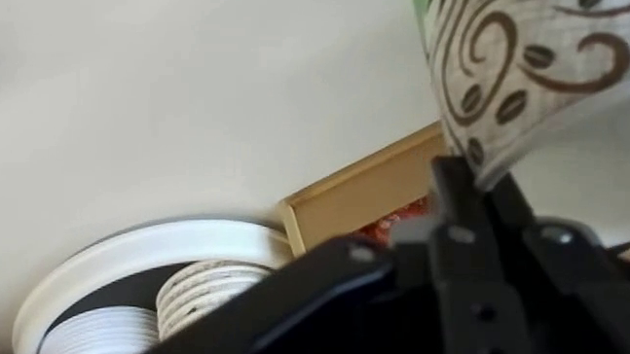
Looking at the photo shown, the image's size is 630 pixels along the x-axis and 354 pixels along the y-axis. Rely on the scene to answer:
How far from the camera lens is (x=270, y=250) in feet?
1.63

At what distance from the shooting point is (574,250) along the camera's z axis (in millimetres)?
122

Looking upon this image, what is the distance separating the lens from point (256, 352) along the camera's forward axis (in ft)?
0.32

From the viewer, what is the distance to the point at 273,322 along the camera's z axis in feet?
0.34

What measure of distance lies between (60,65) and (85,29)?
0.086 feet

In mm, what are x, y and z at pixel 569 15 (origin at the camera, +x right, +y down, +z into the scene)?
(49, -31, 134)

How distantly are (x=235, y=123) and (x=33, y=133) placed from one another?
115 mm

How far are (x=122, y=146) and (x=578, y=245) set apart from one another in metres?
0.35

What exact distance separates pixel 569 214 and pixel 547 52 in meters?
0.07

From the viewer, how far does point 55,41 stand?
0.37 meters

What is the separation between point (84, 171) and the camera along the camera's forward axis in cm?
43.8

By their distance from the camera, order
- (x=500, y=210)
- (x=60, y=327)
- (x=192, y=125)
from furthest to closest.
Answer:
(x=60, y=327), (x=192, y=125), (x=500, y=210)

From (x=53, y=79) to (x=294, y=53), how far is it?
133mm

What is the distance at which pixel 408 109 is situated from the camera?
1.538 ft

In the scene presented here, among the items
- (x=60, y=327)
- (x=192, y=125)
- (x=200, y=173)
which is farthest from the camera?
(x=60, y=327)

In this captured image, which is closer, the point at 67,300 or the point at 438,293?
the point at 438,293

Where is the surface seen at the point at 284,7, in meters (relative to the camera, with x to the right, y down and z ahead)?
(-0.016, -0.094, 0.387)

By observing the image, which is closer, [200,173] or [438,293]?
[438,293]

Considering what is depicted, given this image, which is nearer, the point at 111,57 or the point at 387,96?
the point at 111,57

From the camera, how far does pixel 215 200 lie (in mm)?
486

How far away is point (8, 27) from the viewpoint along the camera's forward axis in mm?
356

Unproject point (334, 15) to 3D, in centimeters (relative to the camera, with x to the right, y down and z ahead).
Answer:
(1.1, -9.2, 39.9)

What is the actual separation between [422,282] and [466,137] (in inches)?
1.53
